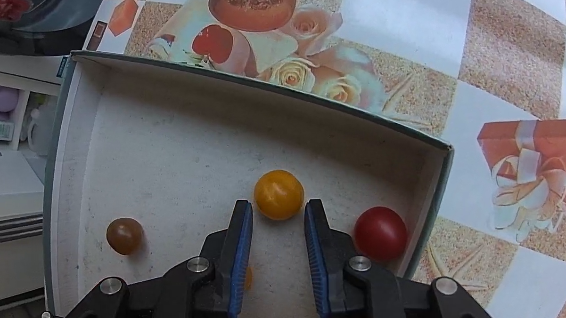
Prompt: Estimate the camera's range to the orange-yellow tomato seen at x=278, y=194. Roughly is fine.
Response: approx. 120 mm

Prompt: Does the orange-yellow tomato seen at x=278, y=194 have a width larger than 34 mm? (Y/N)
Response: N

Prompt: please estimate depth for the dark red tomato seen at x=379, y=233
Roughly is fine.
Response: approx. 105 mm

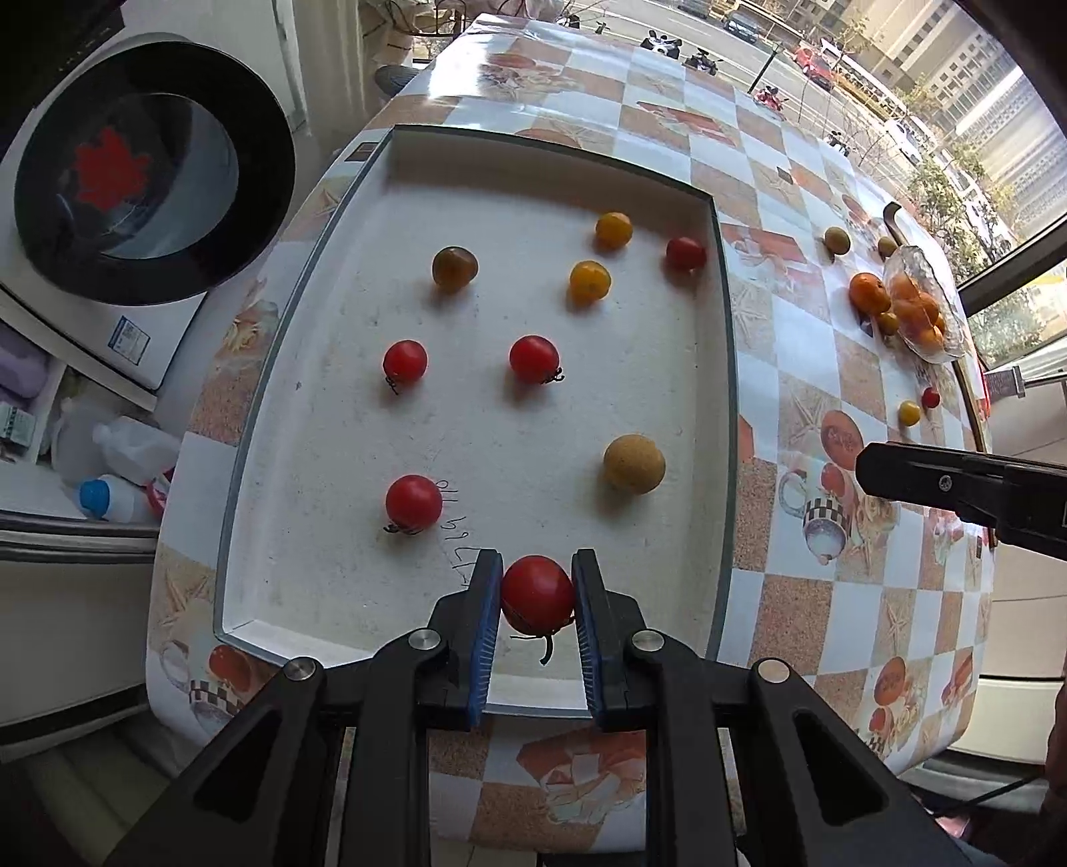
Prompt: Estimate the camera's range to the red cherry tomato. Roughly is fine.
Response: approx. 109 mm

Prompt: Does the tan round fruit have a width larger than 10 mm? (Y/N)
Response: Y

Prompt: please estimate depth for the tan round fruit
Roughly is fine.
Response: approx. 169 mm

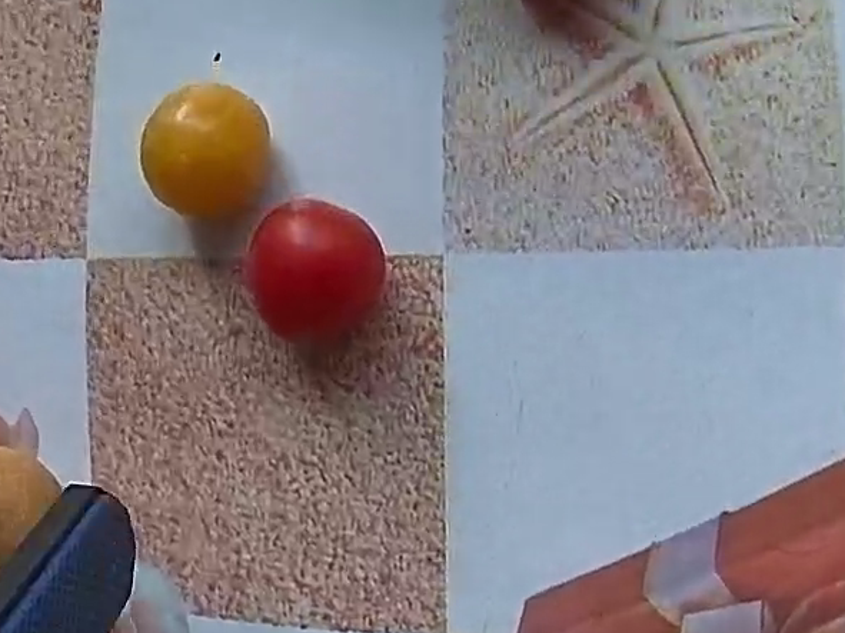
Prompt: Estimate the camera's range to the red tomato. Roughly is fine.
Response: approx. 125 mm

